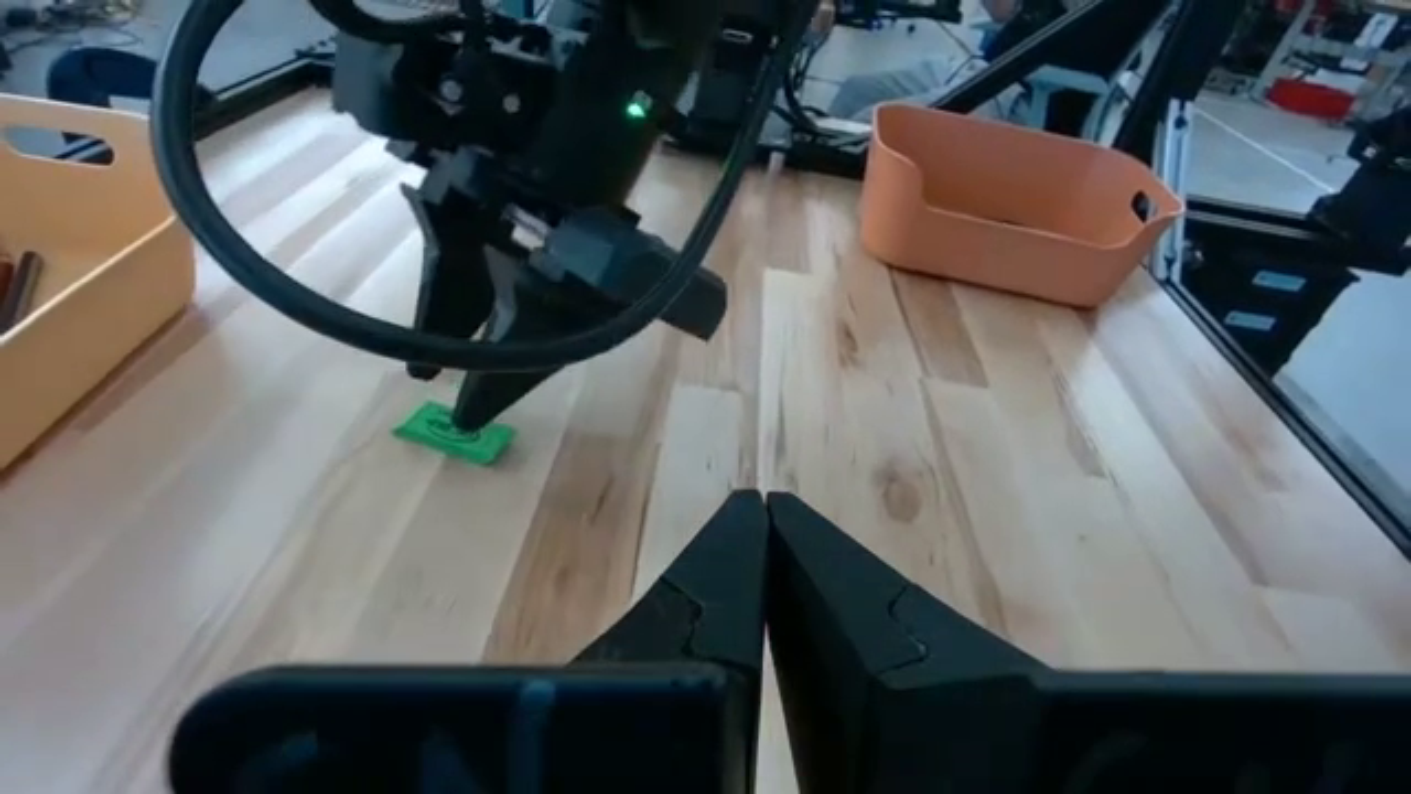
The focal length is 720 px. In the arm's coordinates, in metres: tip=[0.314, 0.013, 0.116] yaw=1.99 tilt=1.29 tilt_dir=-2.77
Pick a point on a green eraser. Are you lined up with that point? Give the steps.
Green eraser: pixel (428, 428)
Going straight down, the gripper lands: below the image
Error right in the image: about -0.114 m
Error up in the image: about 0.160 m
Image right, in the arm's axes = (cos(yaw), sin(yaw)) = (cos(1.99), sin(1.99)) = (-0.407, 0.913)
Image up, in the arm's axes = (-sin(yaw), cos(yaw)) = (-0.913, -0.407)
Move = error right * image right + error up * image up = -0.114 * (-0.407, 0.913) + 0.160 * (-0.913, -0.407) = (-0.100, -0.169) m
Target = tip + move = (0.314, 0.013) + (-0.100, -0.169) = (0.214, -0.156) m
Distance to move = sqrt((-0.100)^2 + (-0.169)^2) = 0.196 m
Lined up (within 0.02 m)? 0.196 >= 0.02, so no
